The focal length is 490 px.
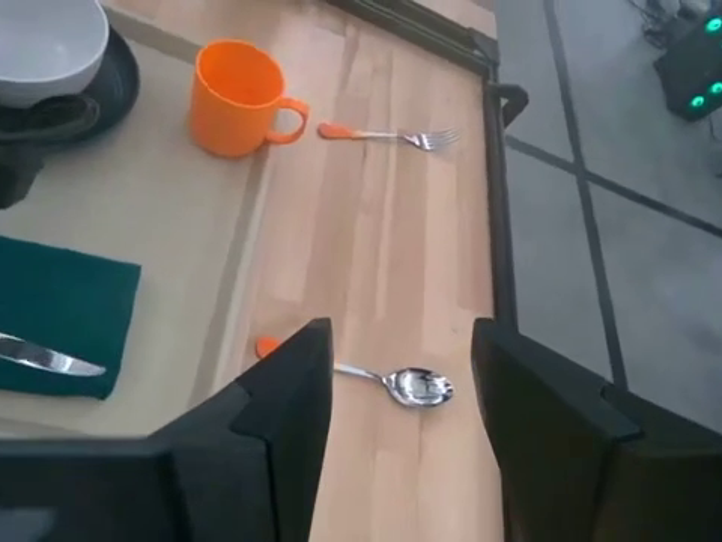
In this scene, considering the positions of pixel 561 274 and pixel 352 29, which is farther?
pixel 561 274

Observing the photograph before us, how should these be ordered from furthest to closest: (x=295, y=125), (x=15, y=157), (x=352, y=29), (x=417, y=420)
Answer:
(x=352, y=29)
(x=295, y=125)
(x=417, y=420)
(x=15, y=157)

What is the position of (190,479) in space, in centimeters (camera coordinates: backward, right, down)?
(-4.5, -1.6, 1.9)

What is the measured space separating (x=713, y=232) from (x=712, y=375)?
3.207 feet

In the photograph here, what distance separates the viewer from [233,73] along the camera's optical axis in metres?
0.501

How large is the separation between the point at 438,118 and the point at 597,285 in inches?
67.42

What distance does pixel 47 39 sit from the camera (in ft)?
1.502

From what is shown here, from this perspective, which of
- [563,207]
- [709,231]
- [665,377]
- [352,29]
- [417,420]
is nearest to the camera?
[417,420]

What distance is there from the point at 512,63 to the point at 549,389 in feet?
9.538

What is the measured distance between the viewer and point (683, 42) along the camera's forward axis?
3.265m

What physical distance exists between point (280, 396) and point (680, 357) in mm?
2560

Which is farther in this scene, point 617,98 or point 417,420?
point 617,98

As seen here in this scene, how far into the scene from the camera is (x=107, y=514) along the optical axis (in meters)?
0.034

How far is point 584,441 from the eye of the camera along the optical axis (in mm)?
63

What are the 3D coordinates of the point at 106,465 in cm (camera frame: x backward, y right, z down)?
(-3.4, -1.8, 1.4)

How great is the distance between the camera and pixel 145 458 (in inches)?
1.47

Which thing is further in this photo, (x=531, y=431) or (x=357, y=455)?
(x=357, y=455)

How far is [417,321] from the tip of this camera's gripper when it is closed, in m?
0.444

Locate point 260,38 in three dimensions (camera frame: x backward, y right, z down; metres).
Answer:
(-0.635, -0.133, -0.308)

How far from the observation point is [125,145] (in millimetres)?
485

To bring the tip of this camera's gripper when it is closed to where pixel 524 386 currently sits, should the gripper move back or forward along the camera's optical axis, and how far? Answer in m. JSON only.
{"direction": "back", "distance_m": 0.031}

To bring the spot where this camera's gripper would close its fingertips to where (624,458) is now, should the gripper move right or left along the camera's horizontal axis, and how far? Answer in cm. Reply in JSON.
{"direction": "right", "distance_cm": 2.1}

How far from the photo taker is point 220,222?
492mm

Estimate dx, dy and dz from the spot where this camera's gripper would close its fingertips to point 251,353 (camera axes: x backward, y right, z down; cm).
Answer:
(-34.4, -11.2, 5.9)

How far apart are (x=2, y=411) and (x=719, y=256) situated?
3228 mm

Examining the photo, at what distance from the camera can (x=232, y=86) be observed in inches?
20.15

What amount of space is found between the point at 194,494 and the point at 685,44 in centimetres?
418.3
